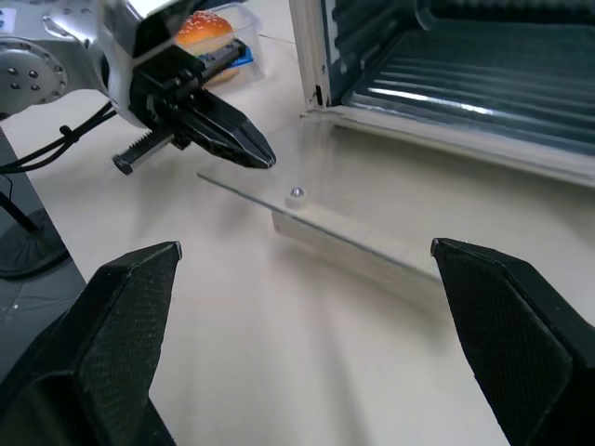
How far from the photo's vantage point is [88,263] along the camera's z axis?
0.274 m

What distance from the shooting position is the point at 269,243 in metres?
0.255

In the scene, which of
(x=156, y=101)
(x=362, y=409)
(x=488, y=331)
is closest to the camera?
(x=488, y=331)

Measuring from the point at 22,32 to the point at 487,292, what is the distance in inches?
12.14

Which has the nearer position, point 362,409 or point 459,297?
point 459,297

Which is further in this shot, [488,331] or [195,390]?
[195,390]

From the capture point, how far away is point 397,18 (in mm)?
360

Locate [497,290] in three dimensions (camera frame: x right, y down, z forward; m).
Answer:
(0.041, 0.013, 0.072)

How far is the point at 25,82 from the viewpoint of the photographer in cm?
25.7

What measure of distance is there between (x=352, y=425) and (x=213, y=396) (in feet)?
0.241

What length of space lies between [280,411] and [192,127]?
0.179 metres

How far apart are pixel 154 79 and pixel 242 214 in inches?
4.29

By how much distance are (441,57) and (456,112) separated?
0.090m

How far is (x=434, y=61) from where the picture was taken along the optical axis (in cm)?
33.2

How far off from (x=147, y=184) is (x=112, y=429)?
29.8 centimetres

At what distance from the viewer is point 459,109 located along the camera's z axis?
0.281 m

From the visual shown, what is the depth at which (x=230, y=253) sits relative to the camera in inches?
10.09

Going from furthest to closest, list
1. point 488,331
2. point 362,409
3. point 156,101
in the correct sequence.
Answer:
point 156,101
point 362,409
point 488,331

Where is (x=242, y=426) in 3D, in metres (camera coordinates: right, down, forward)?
(-0.025, 0.102, 0.180)

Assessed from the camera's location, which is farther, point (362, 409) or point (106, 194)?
point (106, 194)

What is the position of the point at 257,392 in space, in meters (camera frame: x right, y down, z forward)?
(-0.018, 0.089, 0.191)

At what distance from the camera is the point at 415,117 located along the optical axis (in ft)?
0.932

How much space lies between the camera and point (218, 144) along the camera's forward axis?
0.791 feet
